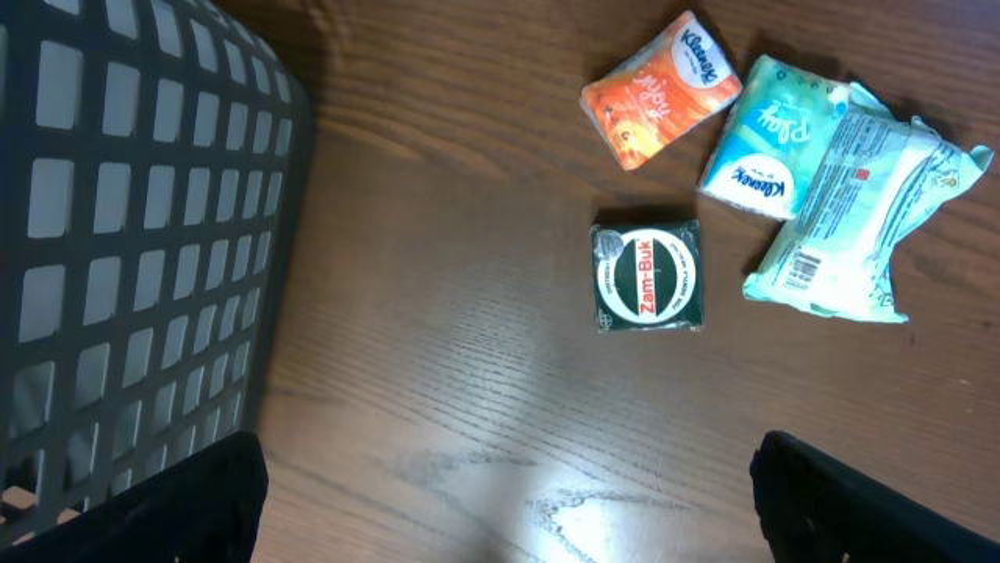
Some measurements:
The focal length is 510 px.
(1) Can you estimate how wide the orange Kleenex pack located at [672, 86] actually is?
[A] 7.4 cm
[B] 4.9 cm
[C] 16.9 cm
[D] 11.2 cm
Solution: B
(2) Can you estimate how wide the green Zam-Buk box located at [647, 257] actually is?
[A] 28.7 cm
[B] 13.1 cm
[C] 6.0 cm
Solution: C
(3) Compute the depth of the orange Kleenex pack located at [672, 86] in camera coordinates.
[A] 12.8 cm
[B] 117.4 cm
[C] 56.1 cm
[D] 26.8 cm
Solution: D
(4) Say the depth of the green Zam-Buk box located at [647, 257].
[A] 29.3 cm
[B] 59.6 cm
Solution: A
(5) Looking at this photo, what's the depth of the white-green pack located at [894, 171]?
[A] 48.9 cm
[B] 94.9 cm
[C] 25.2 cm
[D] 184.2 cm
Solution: C
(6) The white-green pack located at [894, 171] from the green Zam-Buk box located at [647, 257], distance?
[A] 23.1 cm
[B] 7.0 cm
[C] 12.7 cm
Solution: C
